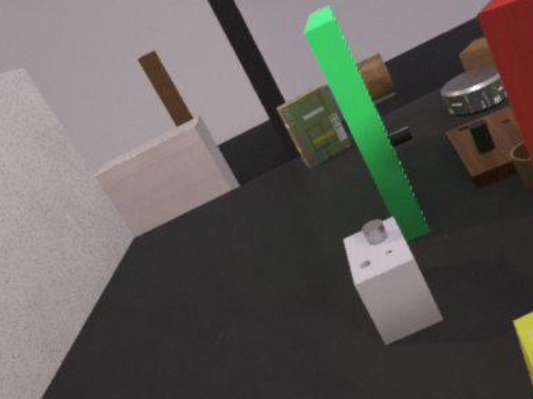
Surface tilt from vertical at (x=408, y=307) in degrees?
Around 0°.
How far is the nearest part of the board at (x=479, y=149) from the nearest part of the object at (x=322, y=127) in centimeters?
Around 18.7 cm.
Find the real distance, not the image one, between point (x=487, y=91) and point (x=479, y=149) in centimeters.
Around 15.0 cm.
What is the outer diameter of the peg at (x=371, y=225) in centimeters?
Around 1.5 cm.
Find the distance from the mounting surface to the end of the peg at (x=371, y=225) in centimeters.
Around 1.1 cm.
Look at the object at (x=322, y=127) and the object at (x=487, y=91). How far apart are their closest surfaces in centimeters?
Around 14.8 cm.
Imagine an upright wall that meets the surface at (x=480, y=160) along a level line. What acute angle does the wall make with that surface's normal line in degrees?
Around 1°.
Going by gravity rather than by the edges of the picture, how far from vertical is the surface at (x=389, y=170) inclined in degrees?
Around 0°.
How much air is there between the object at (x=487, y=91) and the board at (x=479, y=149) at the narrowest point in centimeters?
Around 4.9 cm.
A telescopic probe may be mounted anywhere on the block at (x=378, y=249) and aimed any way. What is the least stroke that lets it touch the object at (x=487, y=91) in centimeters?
Around 29.8 cm.
